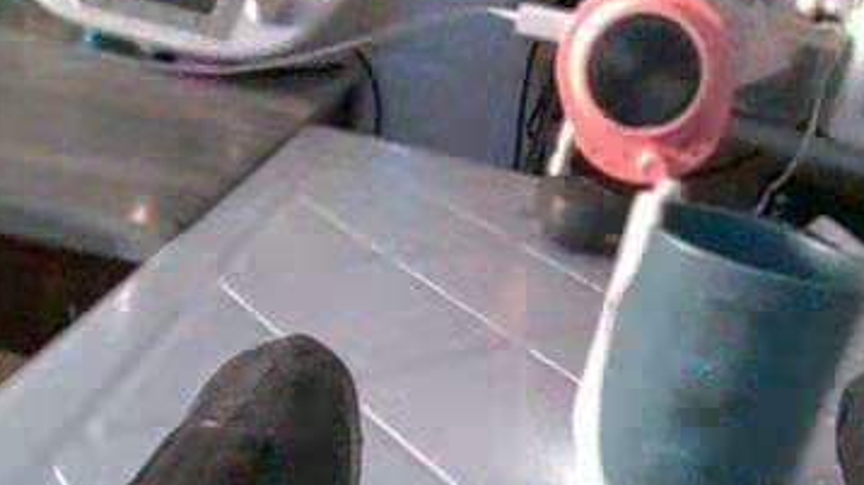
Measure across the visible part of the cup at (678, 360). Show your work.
Real span ~ 7.4 cm
Edges: (595, 331), (818, 411)
Span in the image = sqrt((818 - 595)**2 + (411 - 331)**2) = 237 px
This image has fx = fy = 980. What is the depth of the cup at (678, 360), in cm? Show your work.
Depth = focal length * real span / span in the image = 980 * 7.4 / 237 = 30.6 cm
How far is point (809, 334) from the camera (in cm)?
27.2
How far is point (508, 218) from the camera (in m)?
0.656
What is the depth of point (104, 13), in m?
0.779
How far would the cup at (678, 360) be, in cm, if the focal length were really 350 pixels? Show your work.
Depth = focal length * real span / span in the image = 350 * 7.4 / 237 = 10.9 cm
